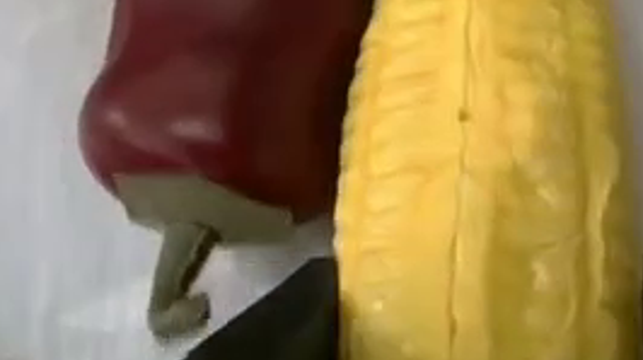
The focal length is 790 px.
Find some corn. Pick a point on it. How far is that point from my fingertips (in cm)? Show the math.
Where the fingertips would meet: at (481, 298), depth ≈ 11.0 cm
Corn: at (489, 247), depth ≈ 8.6 cm
Forward = object depth − fingertip depth = 8.6 − 11.0 = -2.4 cm
Right of the fingertips ≈ -0.1 cm
Down from the fingertips ≈ -1.0 cm
Total distance = √(forward² + right² + down²) = √((-2.4)² + (-0.1)² + (-1.0)²) = 2.6 cm
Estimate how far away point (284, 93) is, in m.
0.111
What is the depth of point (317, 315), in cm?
8.5
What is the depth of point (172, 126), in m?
0.106
